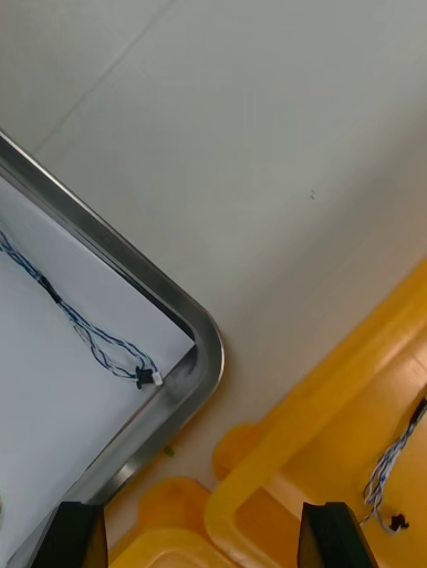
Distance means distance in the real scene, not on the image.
Between point column 7, row 8 and point column 159, row 470, what's the distance? Tell me briefly.
Answer: My estimate is 30.0 cm.
Point column 34, row 315 and point column 40, row 304: distance? Tell me briefly.
Answer: I get 0.8 cm.
Point column 147, row 422 closer than point column 371, row 354? (yes/no)
Answer: no
Say the depth of point column 150, row 210. Tell me briefly.
Answer: Roughly 27.2 cm from the viewpoint.
If I'm looking through this camera, how far away is point column 40, row 304? Tell me briefly.
Answer: Roughly 27.2 cm.
Is point column 7, row 8 less than 20 cm from the camera? (yes/no)
Answer: no
What's the range from the camera to point column 159, row 470? Tell me briefly.
Answer: Looks like 28.9 cm.
How far into the scene is point column 34, row 315, counting from the camera? Tell me briefly.
Answer: The depth is 27.2 cm.
